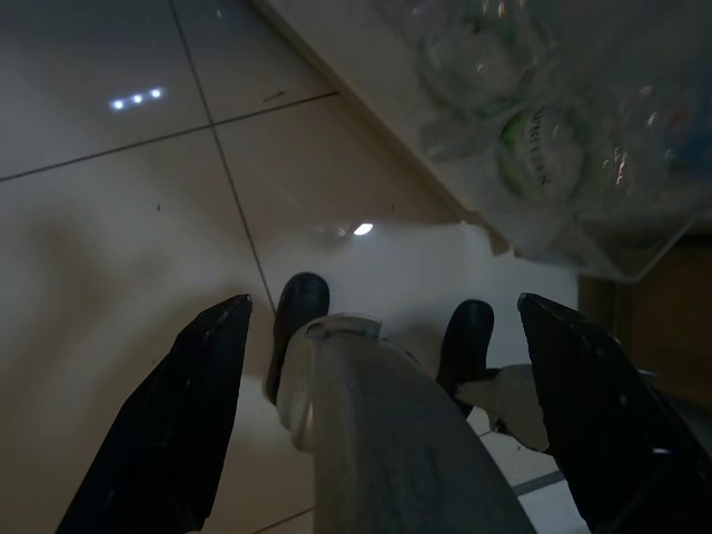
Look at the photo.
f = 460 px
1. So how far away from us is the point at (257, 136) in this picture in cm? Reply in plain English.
58.8cm from the camera.
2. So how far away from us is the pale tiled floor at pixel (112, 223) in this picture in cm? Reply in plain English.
55.3cm from the camera.
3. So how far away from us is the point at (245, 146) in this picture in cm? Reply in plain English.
58.4cm from the camera.
